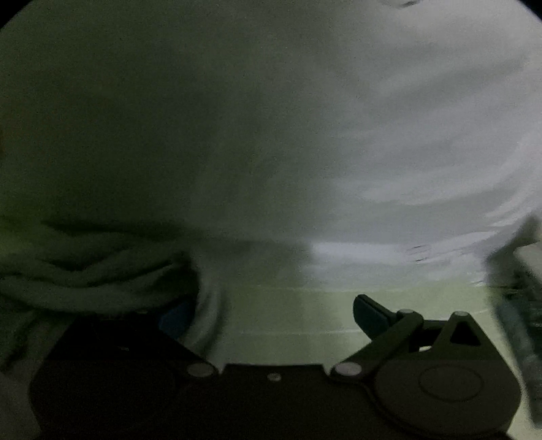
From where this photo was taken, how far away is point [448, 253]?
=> Approximately 0.287m.
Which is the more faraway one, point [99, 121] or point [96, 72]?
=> Point [99, 121] is more distant.
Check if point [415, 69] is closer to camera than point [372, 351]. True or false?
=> false
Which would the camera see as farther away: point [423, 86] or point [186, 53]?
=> Point [423, 86] is further.
